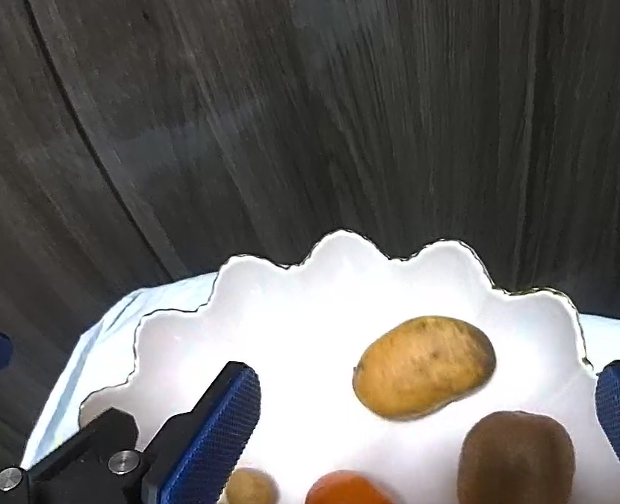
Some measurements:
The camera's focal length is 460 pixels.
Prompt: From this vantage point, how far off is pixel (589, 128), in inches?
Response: 14.9 inches

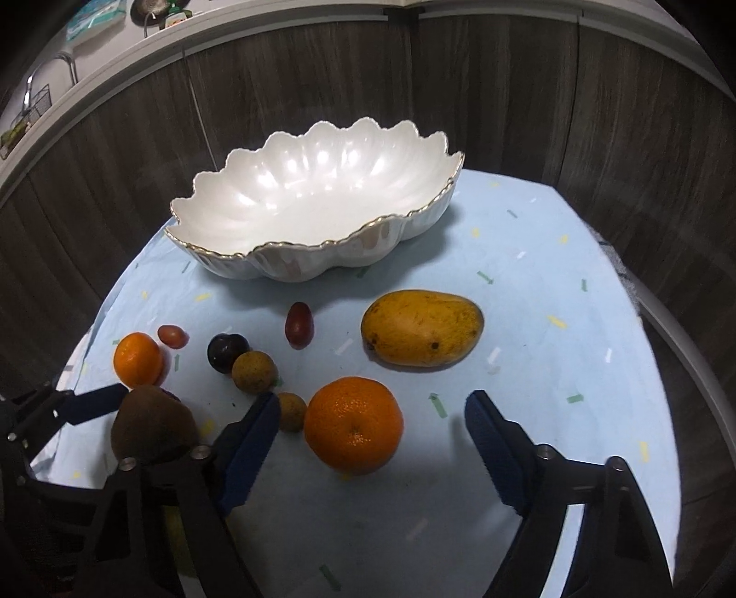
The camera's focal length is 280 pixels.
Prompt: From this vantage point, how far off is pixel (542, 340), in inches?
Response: 6.7 inches

